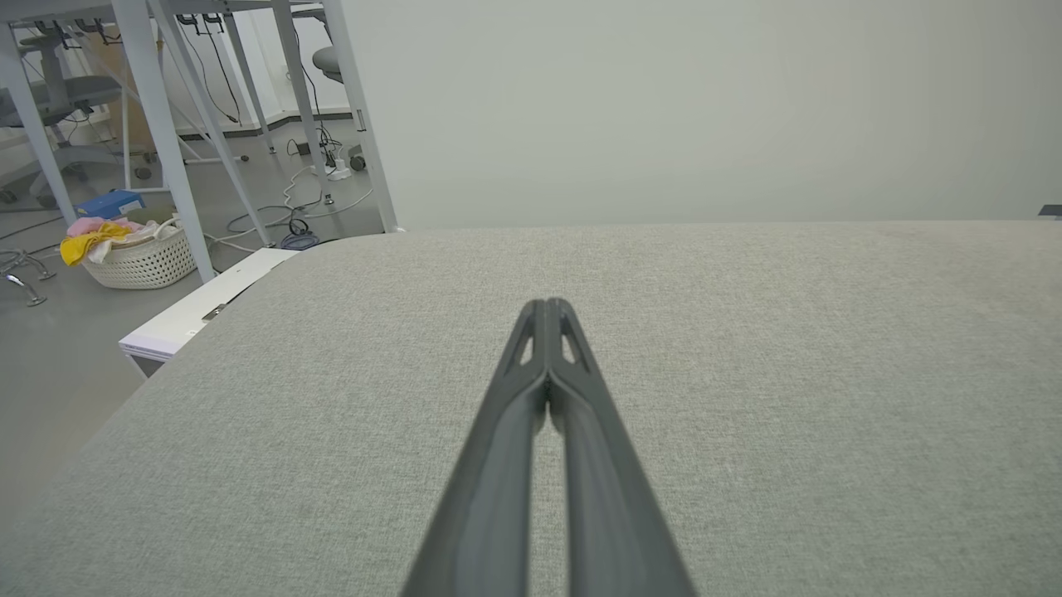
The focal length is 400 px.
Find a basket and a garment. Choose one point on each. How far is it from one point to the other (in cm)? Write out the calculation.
Basket: at (145, 266), depth ≈ 106.4 cm
Garment: at (79, 241), depth ≈ 101.6 cm
Gap in the image plane ≈ 16.6 cm
Depth gap = 106.4 − 101.6 = 4.8 cm
Distance = √(gap in the image plane² + depth gap²) = √(16.6² + 4.8²) = 17.3 cm
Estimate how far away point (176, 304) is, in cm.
74.3
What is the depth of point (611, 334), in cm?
30.0
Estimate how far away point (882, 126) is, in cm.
58.8
